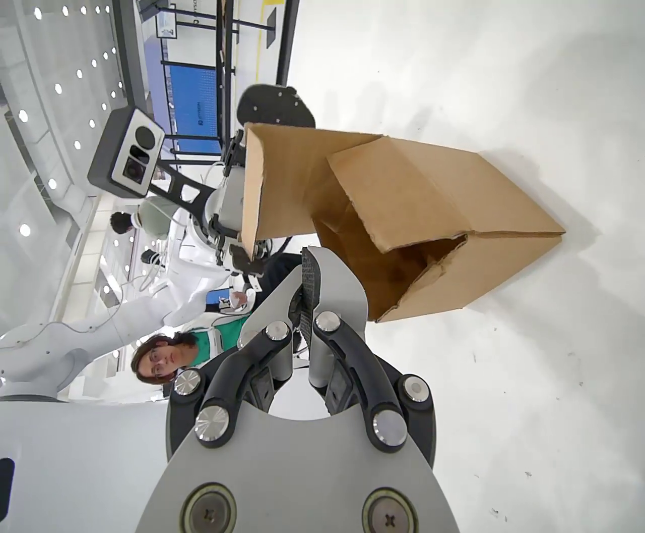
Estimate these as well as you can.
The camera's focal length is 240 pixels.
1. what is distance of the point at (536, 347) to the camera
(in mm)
Around 142 millimeters.
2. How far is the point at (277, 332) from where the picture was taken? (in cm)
Around 8.1 centimeters.
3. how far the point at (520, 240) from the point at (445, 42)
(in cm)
Around 16.8 centimeters.
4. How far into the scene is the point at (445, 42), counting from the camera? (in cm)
Around 16.9 centimeters.
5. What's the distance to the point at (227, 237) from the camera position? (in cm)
Around 20.3 centimeters.
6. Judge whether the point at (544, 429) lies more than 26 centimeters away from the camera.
No.
